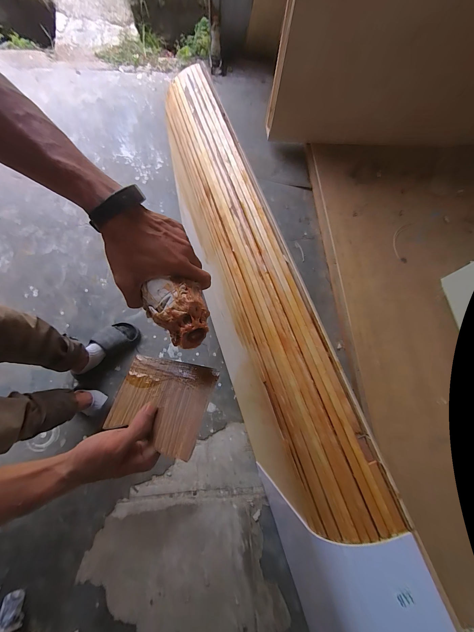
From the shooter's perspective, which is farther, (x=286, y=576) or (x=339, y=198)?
(x=339, y=198)

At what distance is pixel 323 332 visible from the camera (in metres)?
0.423

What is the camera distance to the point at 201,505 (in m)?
0.847

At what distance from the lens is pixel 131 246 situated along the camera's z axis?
0.281m

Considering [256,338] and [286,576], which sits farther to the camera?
[286,576]

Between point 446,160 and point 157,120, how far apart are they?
162.0 cm

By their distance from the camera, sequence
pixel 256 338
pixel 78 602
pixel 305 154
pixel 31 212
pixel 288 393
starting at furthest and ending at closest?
pixel 305 154 → pixel 31 212 → pixel 78 602 → pixel 256 338 → pixel 288 393

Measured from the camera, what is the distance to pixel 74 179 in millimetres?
254

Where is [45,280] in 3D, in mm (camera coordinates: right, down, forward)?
(-833, -154, 1078)

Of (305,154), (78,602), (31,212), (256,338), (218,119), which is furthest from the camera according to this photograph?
(305,154)

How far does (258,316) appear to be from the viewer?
46.5cm

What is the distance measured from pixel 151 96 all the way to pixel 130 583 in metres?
2.281

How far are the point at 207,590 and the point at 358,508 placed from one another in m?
0.755

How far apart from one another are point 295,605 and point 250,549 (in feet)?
0.581

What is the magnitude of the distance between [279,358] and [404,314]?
0.916m

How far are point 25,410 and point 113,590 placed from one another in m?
0.673

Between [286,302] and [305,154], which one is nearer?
[286,302]

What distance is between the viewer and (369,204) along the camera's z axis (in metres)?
1.234

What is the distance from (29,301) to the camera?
105.0 cm

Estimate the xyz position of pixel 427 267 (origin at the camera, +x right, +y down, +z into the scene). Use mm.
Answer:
(860, -218, 1119)

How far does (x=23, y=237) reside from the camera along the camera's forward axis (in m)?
1.141

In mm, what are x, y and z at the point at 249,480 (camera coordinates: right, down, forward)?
(43, 587, 886)

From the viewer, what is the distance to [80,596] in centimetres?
76.0
